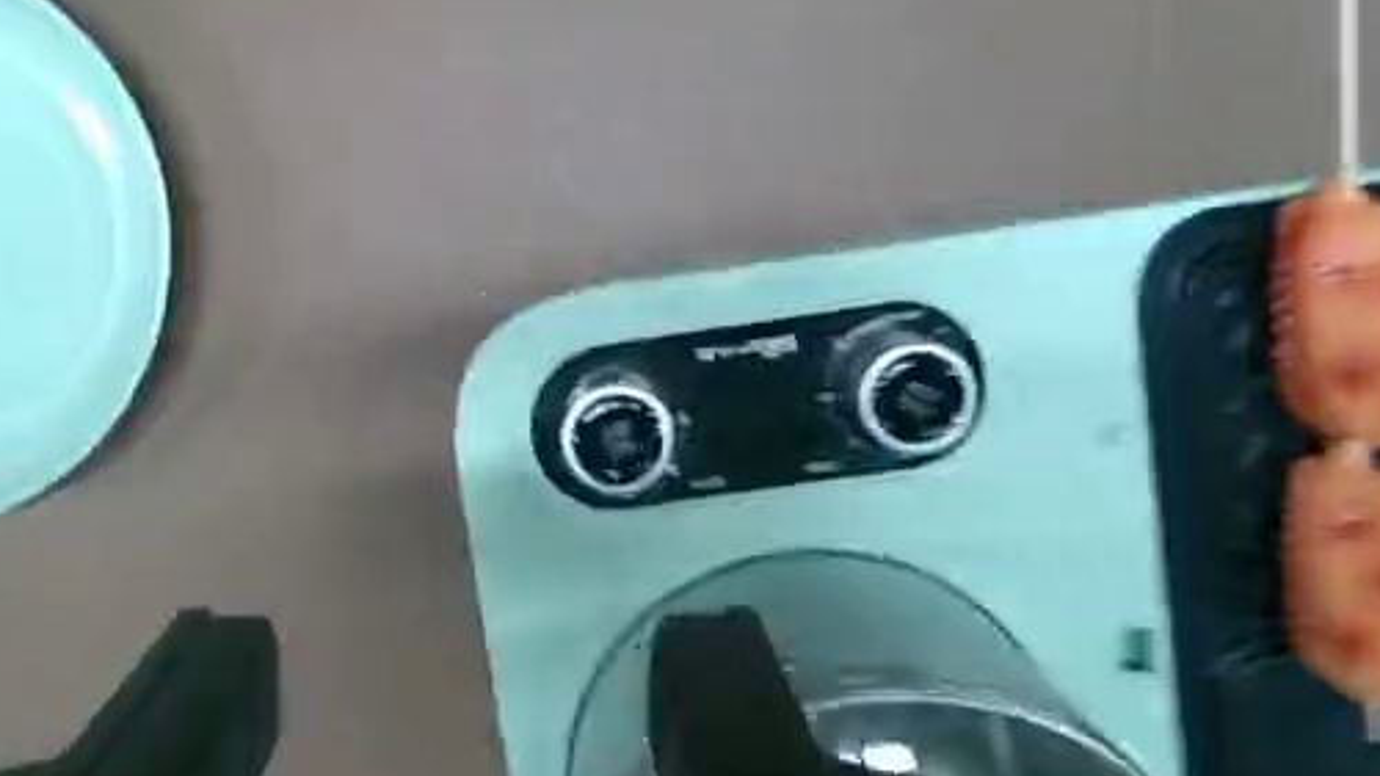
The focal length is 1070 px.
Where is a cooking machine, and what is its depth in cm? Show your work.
Position in the image: (807, 465)
Edge pixels: (495, 688), (1279, 573)
Apparent size = √((1279 − 495)² + (688 − 573)²) = 792 px
Real size ≈ 23.9 cm
Depth = focal length × real size / apparent size = 1070 × 23.9 / 792 = 32.3 cm
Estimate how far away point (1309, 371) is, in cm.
29.9
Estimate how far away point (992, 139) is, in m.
0.361
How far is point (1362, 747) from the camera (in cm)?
32.2
